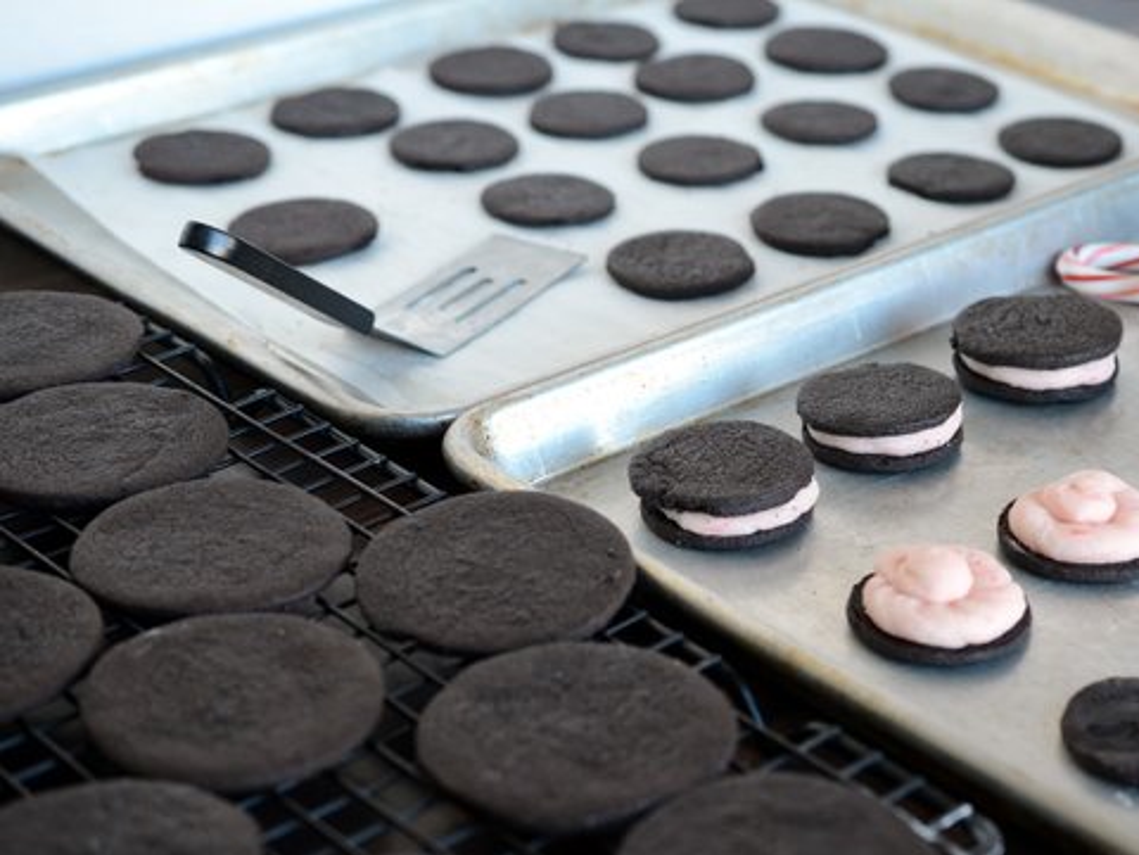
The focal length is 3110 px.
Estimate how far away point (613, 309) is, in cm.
104.5
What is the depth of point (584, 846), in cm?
74.6
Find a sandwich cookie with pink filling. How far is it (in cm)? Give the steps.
Position in the image: (938, 606)
Endpoints: (850, 602), (1031, 613)
Size in the image = √((1031 − 850)² + (613 − 602)²) = 181 px
True size ≈ 4.9 cm
Distance from the camera = focal length × true size ÷ size in the image = 3110 × 4.9 ÷ 181 = 84.2 cm
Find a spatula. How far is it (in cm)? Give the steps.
Position in the image: (414, 307)
Endpoints: (181, 245), (570, 269)
Size in the image = √((570 − 181)² + (269 − 245)²) = 390 px
True size ≈ 12.9 cm
Distance from the camera = focal length × true size ÷ size in the image = 3110 × 12.9 ÷ 390 = 102.9 cm
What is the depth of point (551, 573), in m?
0.820
